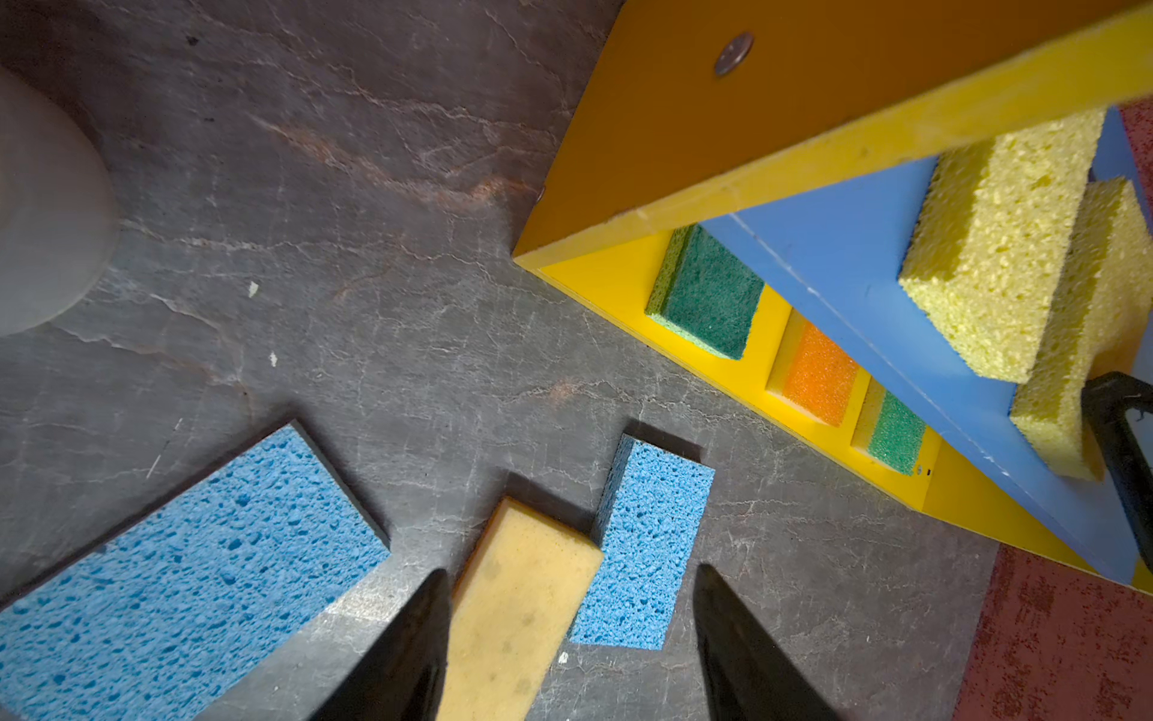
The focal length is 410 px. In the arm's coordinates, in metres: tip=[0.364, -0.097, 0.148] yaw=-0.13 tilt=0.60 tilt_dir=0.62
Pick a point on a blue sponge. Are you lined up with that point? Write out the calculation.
Blue sponge: at (162, 617)
Spot straight below the gripper: (451, 442)
Offset right in the image ≈ -0.115 m
Offset up in the image ≈ -0.049 m
Image right, in the arm's axes = (cos(yaw), sin(yaw)) = (cos(-0.13), sin(-0.13)) = (0.992, -0.130)
Image up, in the arm's axes = (-sin(yaw), cos(yaw)) = (0.130, 0.992)
Move = offset right * image right + offset up * image up = -0.115 * (0.992, -0.130) + (-0.049) * (0.130, 0.992) = (-0.120, -0.034) m
Goal = tip + move = (0.364, -0.097) + (-0.120, -0.034) = (0.244, -0.131) m
Distance to move = sqrt((-0.120)^2 + (-0.034)^2) = 0.125 m
Lined up (within 0.02 m)? 0.125 >= 0.02, so no
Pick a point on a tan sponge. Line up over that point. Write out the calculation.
Tan sponge: at (998, 211)
Spot straight below the gripper: (451, 442)
Offset right in the image ≈ 0.146 m
Offset up in the image ≈ 0.093 m
Image right, in the arm's axes = (cos(yaw), sin(yaw)) = (cos(-0.13), sin(-0.13)) = (0.992, -0.130)
Image up, in the arm's axes = (-sin(yaw), cos(yaw)) = (0.130, 0.992)
Move = offset right * image right + offset up * image up = 0.146 * (0.992, -0.130) + 0.093 * (0.130, 0.992) = (0.157, 0.073) m
Goal = tip + move = (0.364, -0.097) + (0.157, 0.073) = (0.521, -0.024) m
Distance to move = sqrt(0.157^2 + 0.073^2) = 0.173 m
Lined up already (within 0.02 m)? 0.173 >= 0.02, so no
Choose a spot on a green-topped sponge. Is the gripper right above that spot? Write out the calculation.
Green-topped sponge: at (706, 291)
Spot straight below the gripper: (451, 442)
Offset right in the image ≈ 0.146 m
Offset up in the image ≈ 0.078 m
Image right, in the arm's axes = (cos(yaw), sin(yaw)) = (cos(-0.13), sin(-0.13)) = (0.992, -0.130)
Image up, in the arm's axes = (-sin(yaw), cos(yaw)) = (0.130, 0.992)
Move = offset right * image right + offset up * image up = 0.146 * (0.992, -0.130) + 0.078 * (0.130, 0.992) = (0.155, 0.058) m
Goal = tip + move = (0.364, -0.097) + (0.155, 0.058) = (0.519, -0.039) m
Distance to move = sqrt(0.155^2 + 0.058^2) = 0.165 m
Lined up (within 0.02 m)? 0.165 >= 0.02, so no
